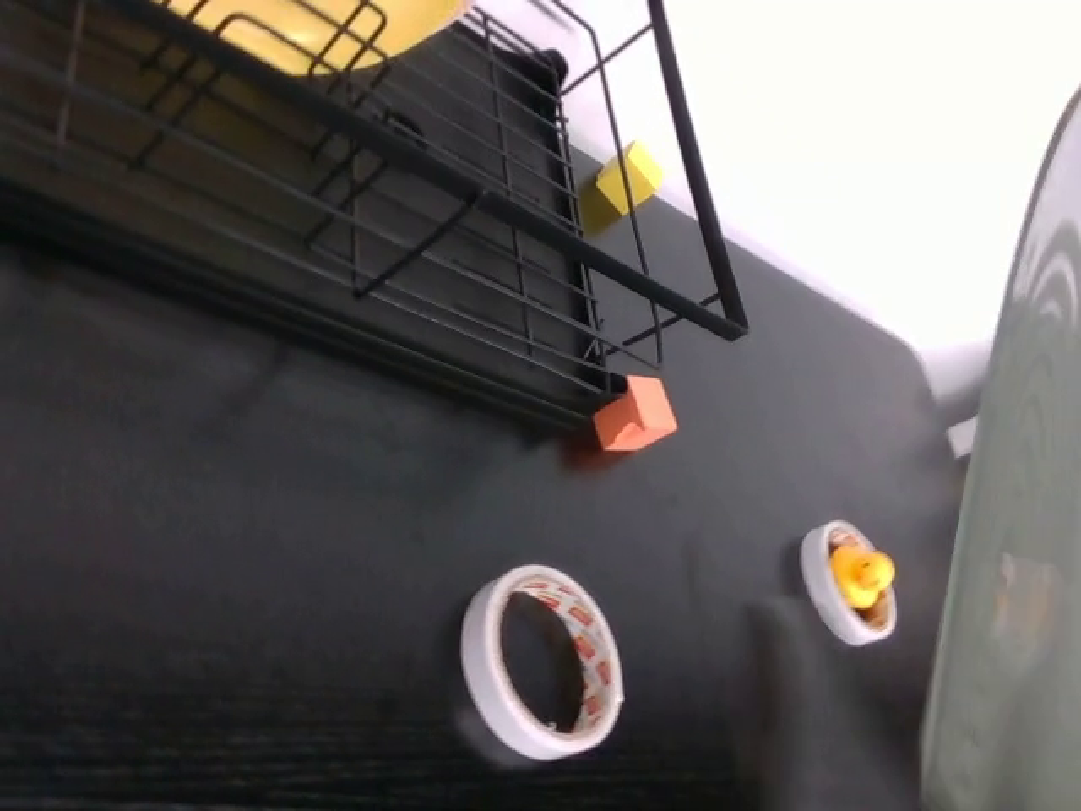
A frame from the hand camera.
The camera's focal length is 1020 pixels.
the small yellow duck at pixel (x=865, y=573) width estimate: 4.3cm
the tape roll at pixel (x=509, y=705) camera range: 8.7cm
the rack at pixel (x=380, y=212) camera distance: 59.8cm
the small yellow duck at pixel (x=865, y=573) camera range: 78.0cm
